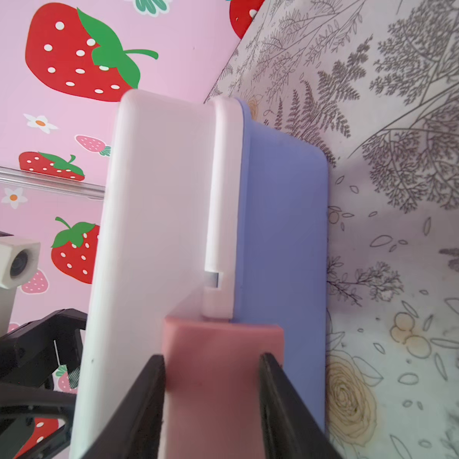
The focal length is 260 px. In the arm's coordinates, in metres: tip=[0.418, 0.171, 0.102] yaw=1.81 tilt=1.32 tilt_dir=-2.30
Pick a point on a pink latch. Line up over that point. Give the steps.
Pink latch: at (222, 354)
Going straight down, the gripper lands at: (209, 370)
Gap right in the picture: about 0.007 m
Gap up in the picture: about 0.006 m
Picture right, in the arm's axes = (cos(yaw), sin(yaw)) = (cos(1.81), sin(1.81)) = (-0.237, 0.972)
Picture up, in the arm's axes = (-sin(yaw), cos(yaw)) = (-0.972, -0.237)
Move = gap right * picture right + gap up * picture up = 0.007 * (-0.237, 0.972) + 0.006 * (-0.972, -0.237) = (-0.007, 0.005) m
New position = tip + move = (0.418, 0.171) + (-0.007, 0.005) = (0.411, 0.176) m
Distance to move = sqrt((-0.007)^2 + 0.005^2) = 0.009 m
Lined up to begin with (within 0.02 m)? 0.009 < 0.02, so yes
